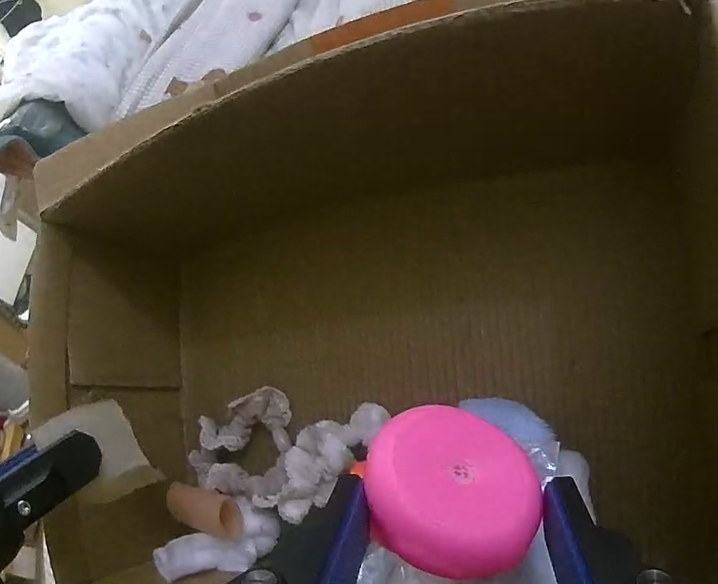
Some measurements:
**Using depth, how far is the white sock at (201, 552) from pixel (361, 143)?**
19.5 cm.

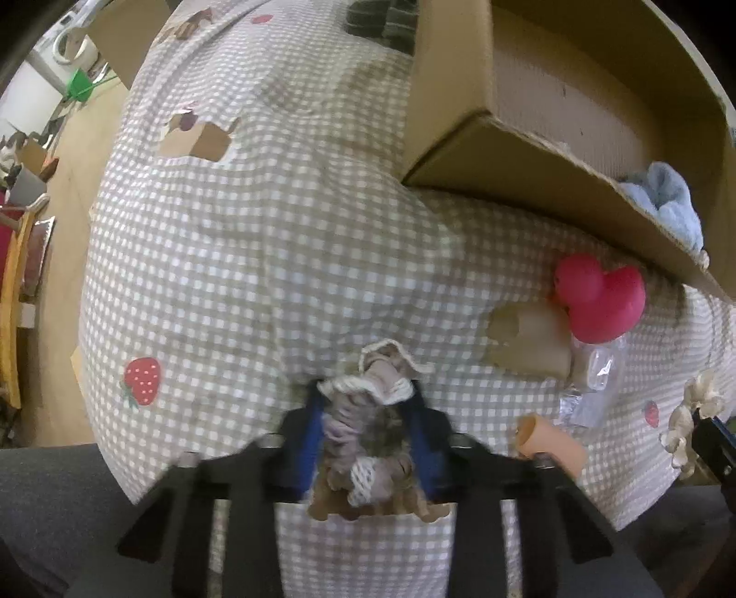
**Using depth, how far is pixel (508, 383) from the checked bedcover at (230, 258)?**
13.9 cm.

